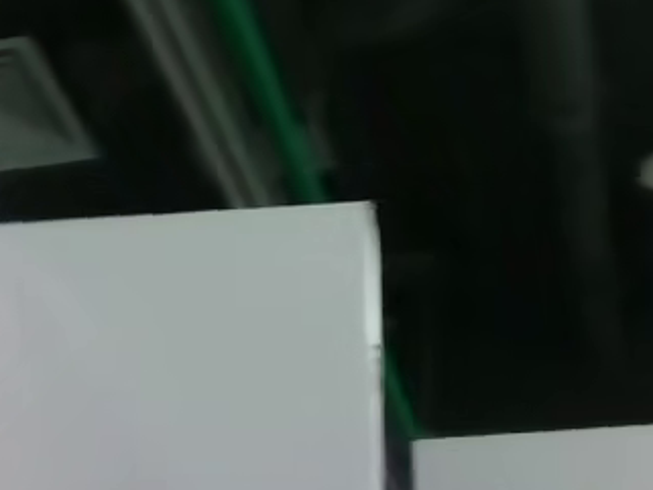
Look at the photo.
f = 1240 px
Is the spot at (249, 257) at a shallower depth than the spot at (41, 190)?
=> yes
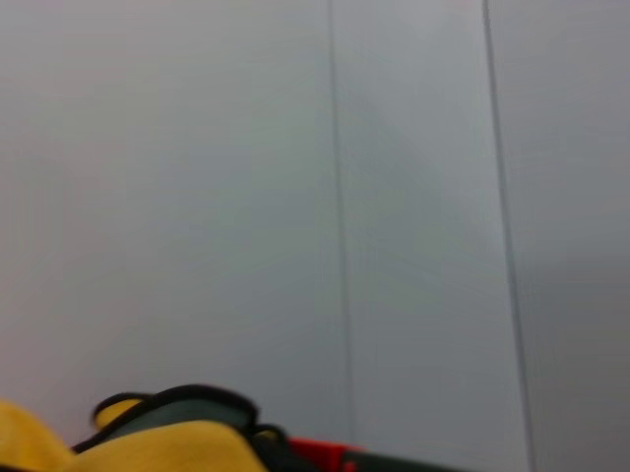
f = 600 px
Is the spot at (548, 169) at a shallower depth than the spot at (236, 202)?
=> no
